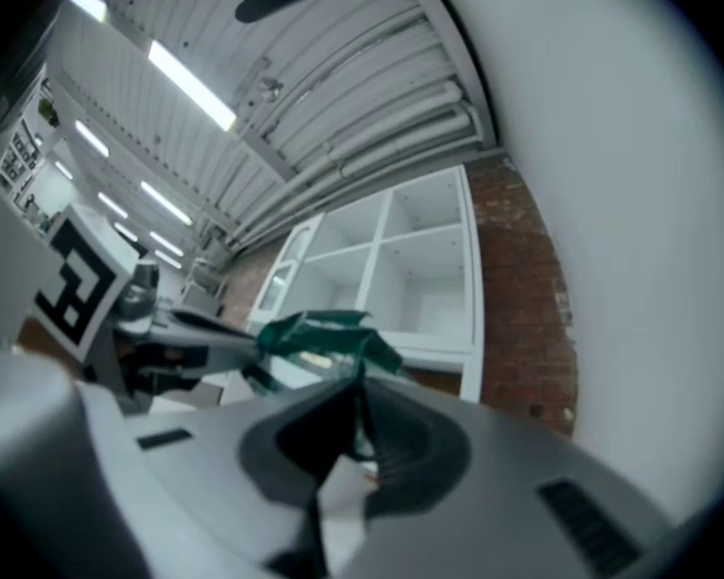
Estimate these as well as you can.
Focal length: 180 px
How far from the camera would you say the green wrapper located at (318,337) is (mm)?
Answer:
Close to 144 mm.
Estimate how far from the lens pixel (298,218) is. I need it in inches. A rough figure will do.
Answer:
Roughly 78 in from the viewpoint.
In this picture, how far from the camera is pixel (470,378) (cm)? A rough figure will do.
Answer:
Roughly 28 cm from the viewpoint.
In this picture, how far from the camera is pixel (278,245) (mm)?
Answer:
I'd estimate 2197 mm.
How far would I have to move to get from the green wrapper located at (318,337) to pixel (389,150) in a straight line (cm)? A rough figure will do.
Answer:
Approximately 137 cm.
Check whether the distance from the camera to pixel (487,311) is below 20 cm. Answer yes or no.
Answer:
No
